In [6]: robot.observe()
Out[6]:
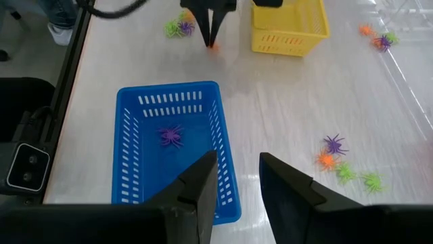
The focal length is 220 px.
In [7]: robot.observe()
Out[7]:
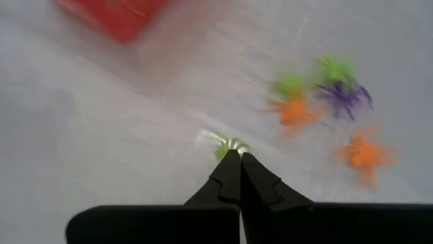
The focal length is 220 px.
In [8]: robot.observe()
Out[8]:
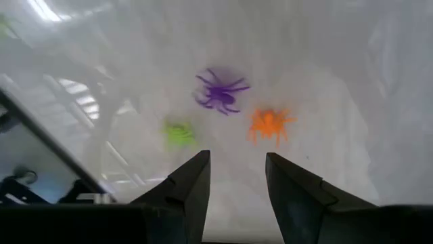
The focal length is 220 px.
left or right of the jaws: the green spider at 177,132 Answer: left
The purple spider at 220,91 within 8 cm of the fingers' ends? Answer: yes
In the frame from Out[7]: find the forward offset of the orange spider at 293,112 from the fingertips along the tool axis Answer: roughly 3.0 cm
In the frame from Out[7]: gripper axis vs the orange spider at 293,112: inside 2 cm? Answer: no
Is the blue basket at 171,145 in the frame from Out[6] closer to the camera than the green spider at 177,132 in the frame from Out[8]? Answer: no
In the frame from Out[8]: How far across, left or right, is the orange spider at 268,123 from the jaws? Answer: right 2.4 cm
